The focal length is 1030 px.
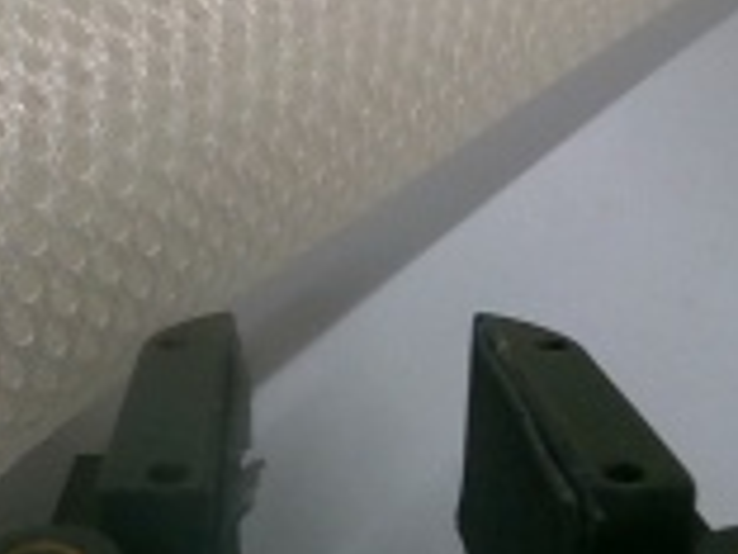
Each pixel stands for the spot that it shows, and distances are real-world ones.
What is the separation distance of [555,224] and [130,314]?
0.079 meters

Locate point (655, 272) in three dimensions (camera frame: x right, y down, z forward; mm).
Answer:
(45, 0, 170)

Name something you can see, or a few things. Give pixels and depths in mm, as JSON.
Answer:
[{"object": "cloth", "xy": [35, 73], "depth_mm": 111}]

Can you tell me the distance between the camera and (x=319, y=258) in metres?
0.160

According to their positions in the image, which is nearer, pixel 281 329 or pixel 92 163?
pixel 92 163

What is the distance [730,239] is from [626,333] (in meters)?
0.027

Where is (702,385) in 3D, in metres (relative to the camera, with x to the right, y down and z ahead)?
(0.050, 0.017, 0.162)

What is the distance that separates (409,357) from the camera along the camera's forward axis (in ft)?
0.508

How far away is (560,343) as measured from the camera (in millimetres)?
96

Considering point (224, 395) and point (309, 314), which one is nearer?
point (224, 395)

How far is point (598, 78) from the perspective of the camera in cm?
18.5

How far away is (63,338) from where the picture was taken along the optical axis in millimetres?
108

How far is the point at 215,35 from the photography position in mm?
130

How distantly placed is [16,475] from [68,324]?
1.09 inches

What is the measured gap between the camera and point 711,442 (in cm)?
15.8

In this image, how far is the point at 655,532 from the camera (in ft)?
0.236

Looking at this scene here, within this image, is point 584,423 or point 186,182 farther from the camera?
point 186,182
